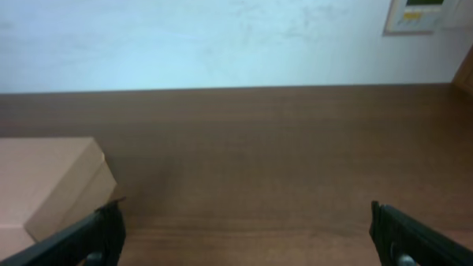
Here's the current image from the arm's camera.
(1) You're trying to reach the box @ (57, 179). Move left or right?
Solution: left
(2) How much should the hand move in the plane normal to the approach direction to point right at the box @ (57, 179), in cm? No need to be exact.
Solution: 22 left / 11 down
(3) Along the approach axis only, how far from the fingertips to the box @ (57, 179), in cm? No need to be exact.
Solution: 16
